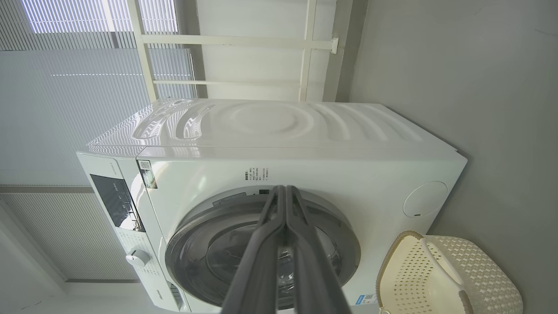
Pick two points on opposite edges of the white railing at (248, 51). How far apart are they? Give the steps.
Real size: about 89.2 cm
Edge pixels: (137, 51), (336, 51)
Size in the image = 336 - 137 = 199 px
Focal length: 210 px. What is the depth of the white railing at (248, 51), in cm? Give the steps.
Distance = focal length * real size / size in the image = 210 * 89.2 / 199 = 94.1 cm
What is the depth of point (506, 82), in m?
0.361
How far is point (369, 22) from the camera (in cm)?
87.6
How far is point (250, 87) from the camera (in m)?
1.133
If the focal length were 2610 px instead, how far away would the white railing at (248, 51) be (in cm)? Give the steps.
Distance = focal length * real size / size in the image = 2610 * 89.2 / 199 = 1169.9 cm
